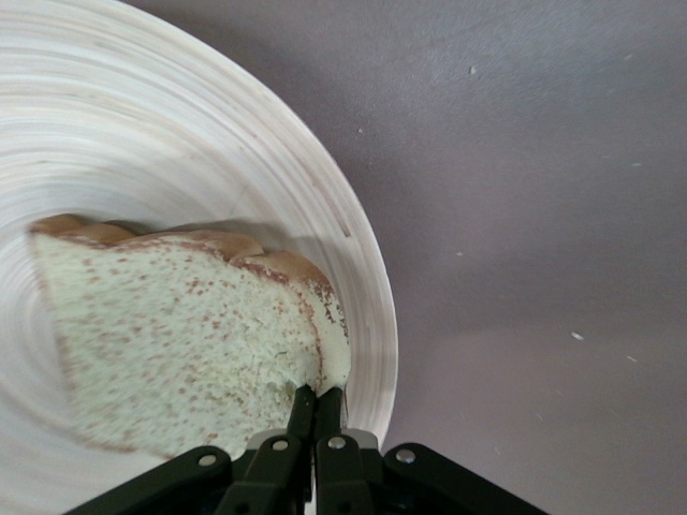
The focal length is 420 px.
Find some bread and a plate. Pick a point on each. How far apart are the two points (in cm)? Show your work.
Bread: pixel (191, 333), depth ≈ 16.9 cm
Plate: pixel (130, 122), depth ≈ 17.0 cm
Offset across the image ≈ 9.0 cm
Depth offset = 17.0 − 16.9 = 0.1 cm
Straight-line distance = √(offset across the image² + depth offset²) = √(9.0² + 0.1²) = 9.0 cm
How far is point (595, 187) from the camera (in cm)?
20.8
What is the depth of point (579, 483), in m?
0.267
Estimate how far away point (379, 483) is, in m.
0.107
